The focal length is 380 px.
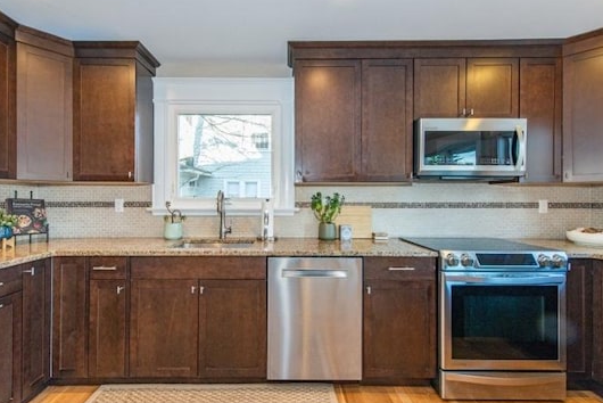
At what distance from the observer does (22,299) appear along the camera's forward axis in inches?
82.7

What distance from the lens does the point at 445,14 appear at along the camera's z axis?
7.67ft

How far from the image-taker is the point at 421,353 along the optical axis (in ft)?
8.13

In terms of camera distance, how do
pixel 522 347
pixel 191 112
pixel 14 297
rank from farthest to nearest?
pixel 191 112 → pixel 522 347 → pixel 14 297

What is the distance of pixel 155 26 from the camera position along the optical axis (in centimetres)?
242

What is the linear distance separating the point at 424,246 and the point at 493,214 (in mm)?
946

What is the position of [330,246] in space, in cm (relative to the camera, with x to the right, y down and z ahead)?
(20, 31, 266)

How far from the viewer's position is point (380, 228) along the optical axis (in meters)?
3.17

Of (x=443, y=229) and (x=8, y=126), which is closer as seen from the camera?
(x=8, y=126)

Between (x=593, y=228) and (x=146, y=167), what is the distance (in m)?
3.54

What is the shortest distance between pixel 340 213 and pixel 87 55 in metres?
2.23

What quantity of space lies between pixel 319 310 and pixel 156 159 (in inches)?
69.6

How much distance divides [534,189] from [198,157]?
2763mm

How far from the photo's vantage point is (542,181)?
2.83 meters

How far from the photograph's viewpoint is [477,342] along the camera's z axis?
242cm

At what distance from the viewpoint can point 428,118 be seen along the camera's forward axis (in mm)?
2688

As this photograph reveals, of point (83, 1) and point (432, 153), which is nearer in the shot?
point (83, 1)

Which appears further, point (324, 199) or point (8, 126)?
point (324, 199)

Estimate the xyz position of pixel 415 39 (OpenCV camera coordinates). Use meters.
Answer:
(0.80, -1.15, 2.71)

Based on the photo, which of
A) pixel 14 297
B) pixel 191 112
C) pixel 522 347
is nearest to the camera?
pixel 14 297

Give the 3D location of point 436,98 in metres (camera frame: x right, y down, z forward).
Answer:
(0.97, -0.74, 2.78)

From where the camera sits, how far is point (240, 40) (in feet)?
8.64

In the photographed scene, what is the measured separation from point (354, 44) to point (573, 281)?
2.12 m
